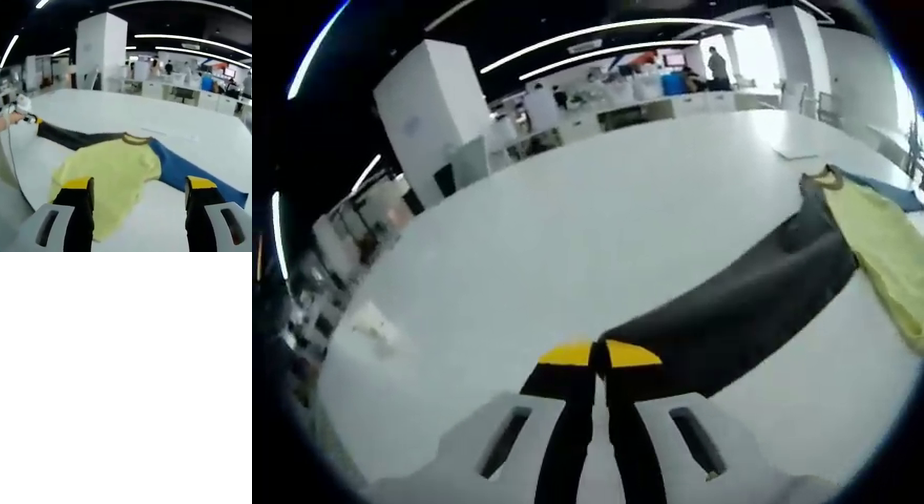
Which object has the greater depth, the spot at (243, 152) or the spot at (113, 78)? spot at (113, 78)
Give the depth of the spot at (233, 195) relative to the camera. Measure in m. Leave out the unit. 0.22
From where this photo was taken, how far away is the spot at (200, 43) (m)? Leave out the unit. 4.15
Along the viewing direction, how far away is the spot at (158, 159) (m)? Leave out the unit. 0.41
